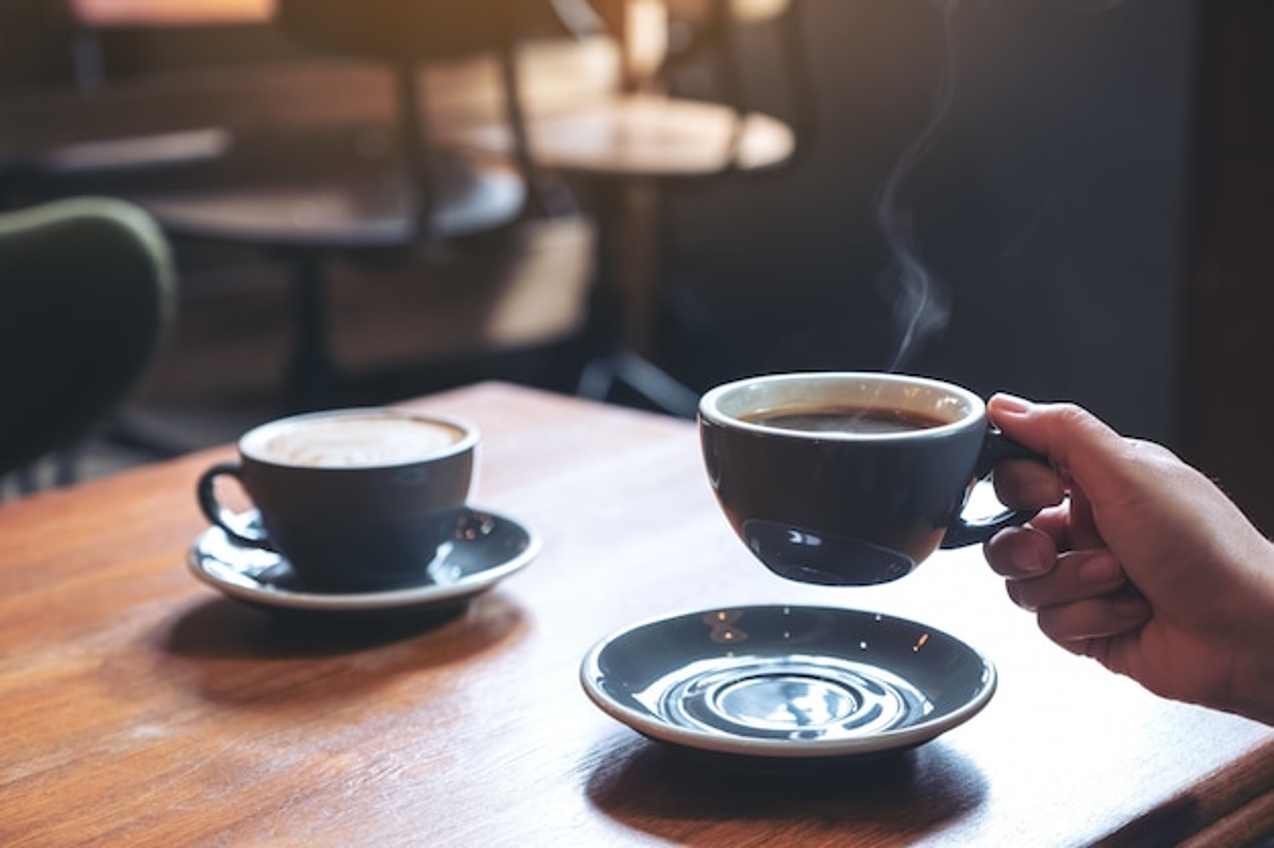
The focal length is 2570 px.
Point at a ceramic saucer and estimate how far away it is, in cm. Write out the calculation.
Pixel: (788, 680)
Opposite edges: (581, 680), (992, 684)
Size in pixels = sqrt((992 - 581)^2 + (684 - 680)^2) = 411 px
Real size ≈ 15.1 cm
Distance = focal length * real size / size in pixels = 2570 * 15.1 / 411 = 94.4 cm
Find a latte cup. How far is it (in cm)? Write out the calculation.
Pixel: (849, 470)
Opposite edges: (703, 454), (1040, 458)
Size in pixels = sqrt((1040 - 703)^2 + (458 - 454)^2) = 337 px
Real size ≈ 11.9 cm
Distance = focal length * real size / size in pixels = 2570 * 11.9 / 337 = 90.8 cm
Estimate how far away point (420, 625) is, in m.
1.05
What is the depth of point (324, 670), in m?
1.01
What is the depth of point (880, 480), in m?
0.89
